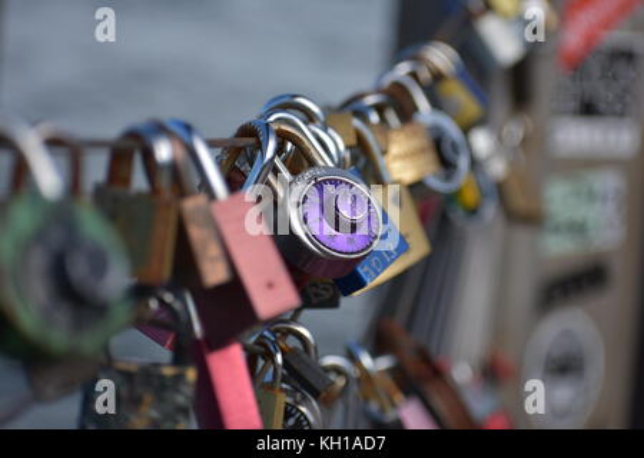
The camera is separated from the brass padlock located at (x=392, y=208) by 693 mm.
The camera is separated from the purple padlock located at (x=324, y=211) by 613 mm.
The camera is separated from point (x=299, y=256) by 605 mm.
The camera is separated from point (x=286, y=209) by 605 mm.
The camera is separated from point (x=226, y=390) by 591 mm.
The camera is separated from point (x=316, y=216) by 612 mm.
